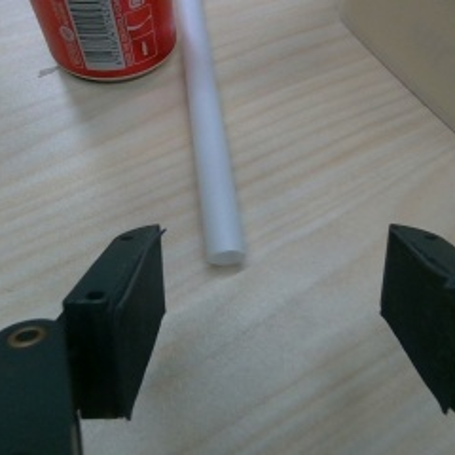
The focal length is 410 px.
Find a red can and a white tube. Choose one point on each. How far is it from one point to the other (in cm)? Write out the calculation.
Red can: at (112, 36), depth ≈ 15.6 cm
White tube: at (213, 158), depth ≈ 15.1 cm
Offset across the image ≈ 6.1 cm
Depth offset = 15.6 - 15.1 = 0.5 cm
Distance = √(offset across the image² + depth offset²) = √(6.1² + 0.5²) = 6.1 cm
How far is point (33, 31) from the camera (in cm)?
19.4
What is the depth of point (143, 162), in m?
0.16
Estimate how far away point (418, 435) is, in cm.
11.2
